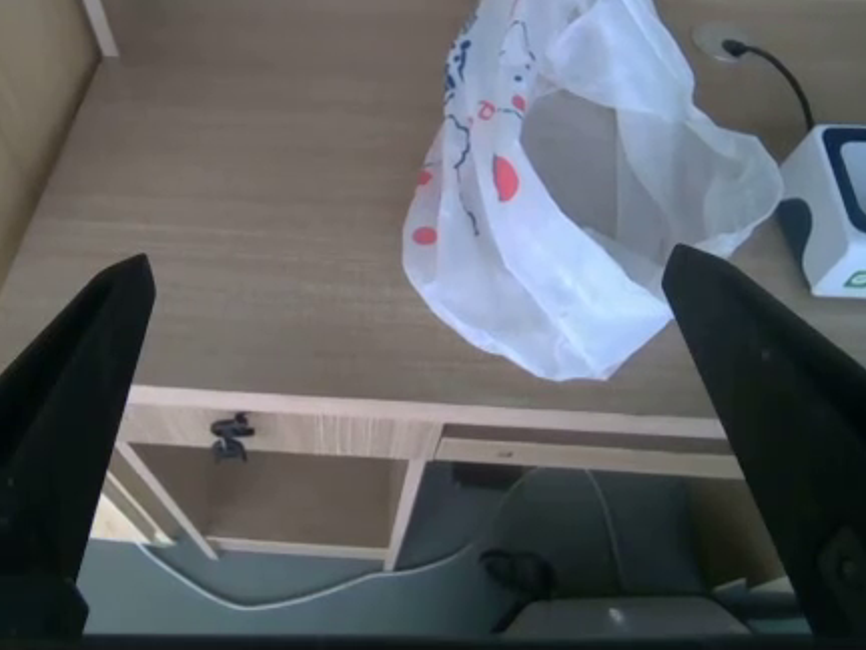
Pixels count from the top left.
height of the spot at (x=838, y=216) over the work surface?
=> 2.1 inches
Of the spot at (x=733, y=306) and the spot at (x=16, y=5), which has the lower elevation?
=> the spot at (x=16, y=5)
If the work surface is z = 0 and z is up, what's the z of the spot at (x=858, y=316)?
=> 0.0 inches
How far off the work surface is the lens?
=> 15.2 inches
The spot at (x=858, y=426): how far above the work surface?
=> 12.1 inches
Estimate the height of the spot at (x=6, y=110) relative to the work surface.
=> 2.1 inches
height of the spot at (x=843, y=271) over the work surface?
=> 1.2 inches
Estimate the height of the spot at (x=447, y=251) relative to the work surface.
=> 1.9 inches
